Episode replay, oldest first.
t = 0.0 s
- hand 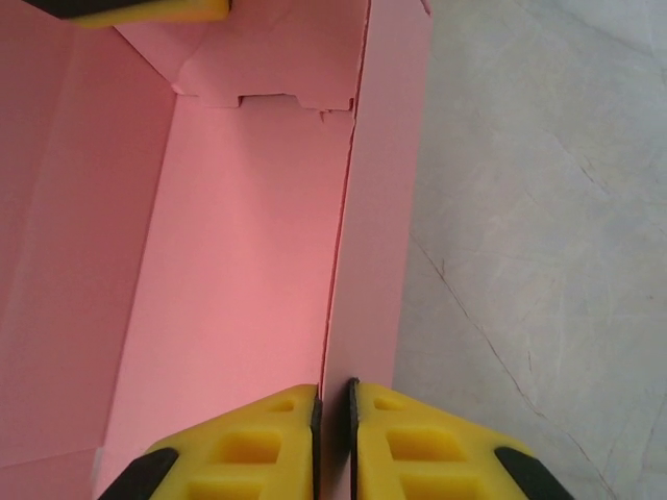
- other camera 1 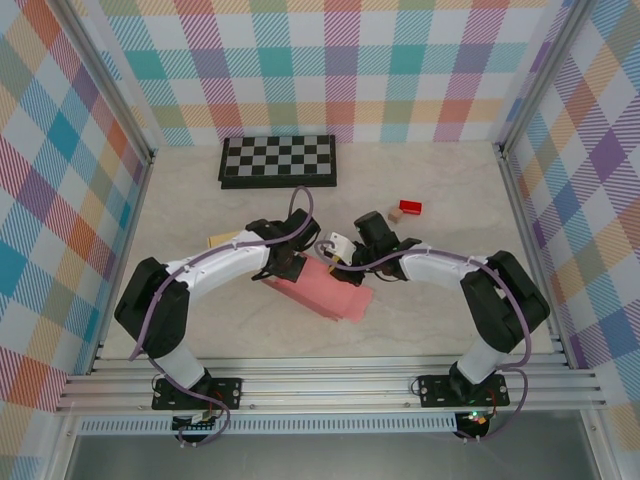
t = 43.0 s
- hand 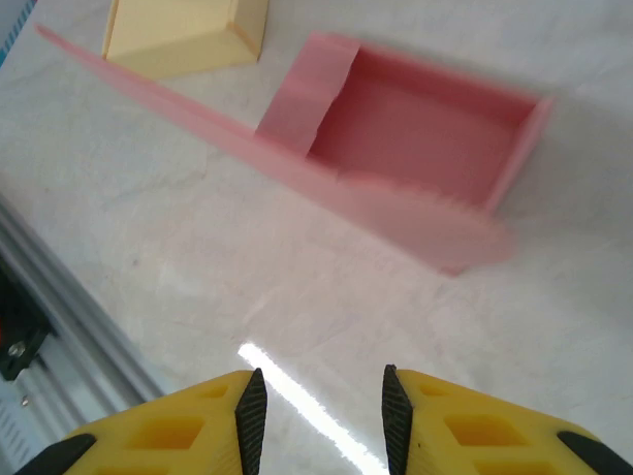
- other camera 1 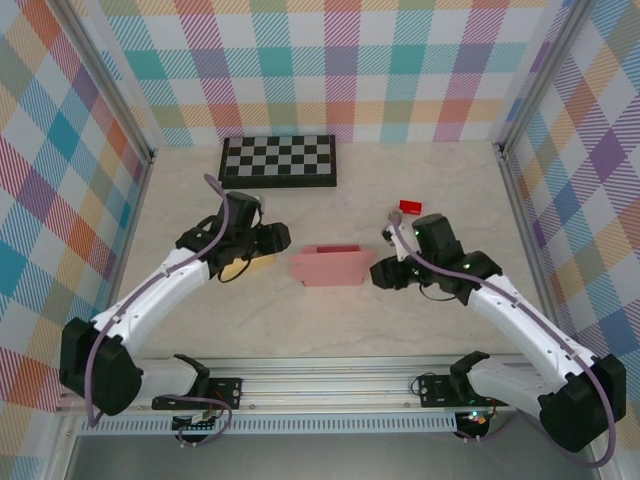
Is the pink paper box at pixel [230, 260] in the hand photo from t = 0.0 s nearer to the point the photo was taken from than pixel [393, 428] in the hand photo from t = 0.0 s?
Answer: No.
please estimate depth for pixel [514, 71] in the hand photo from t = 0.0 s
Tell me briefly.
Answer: Depth: 0.195 m.
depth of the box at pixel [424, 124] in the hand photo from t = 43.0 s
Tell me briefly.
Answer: Depth: 0.272 m.
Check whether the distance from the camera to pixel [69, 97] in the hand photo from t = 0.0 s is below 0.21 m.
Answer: Yes.
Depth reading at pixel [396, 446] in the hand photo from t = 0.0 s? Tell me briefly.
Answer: It's about 0.069 m away.
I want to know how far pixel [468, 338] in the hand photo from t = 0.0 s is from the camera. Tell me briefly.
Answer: 0.156 m from the camera.
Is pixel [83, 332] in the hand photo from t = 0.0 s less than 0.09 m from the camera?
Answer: No.
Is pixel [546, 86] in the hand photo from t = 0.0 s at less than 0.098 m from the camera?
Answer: No.
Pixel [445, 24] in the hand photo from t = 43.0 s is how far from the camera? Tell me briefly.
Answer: That's 0.282 m.
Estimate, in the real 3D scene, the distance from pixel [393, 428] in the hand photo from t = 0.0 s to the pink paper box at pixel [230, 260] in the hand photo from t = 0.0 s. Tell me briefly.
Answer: Around 0.096 m, point to point.
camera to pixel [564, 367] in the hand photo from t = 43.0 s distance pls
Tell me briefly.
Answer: Its depth is about 0.211 m.
